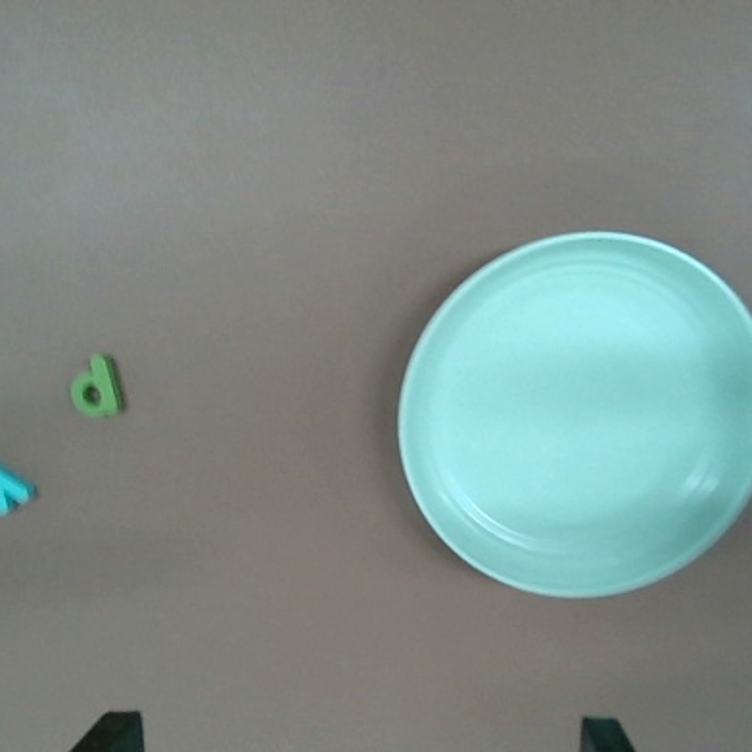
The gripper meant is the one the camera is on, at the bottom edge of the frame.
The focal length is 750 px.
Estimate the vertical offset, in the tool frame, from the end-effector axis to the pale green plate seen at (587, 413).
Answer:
Up: 5.8 centimetres
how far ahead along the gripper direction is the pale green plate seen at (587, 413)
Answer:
Roughly 25.4 centimetres
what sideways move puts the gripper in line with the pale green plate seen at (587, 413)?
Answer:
Right: 10.7 centimetres
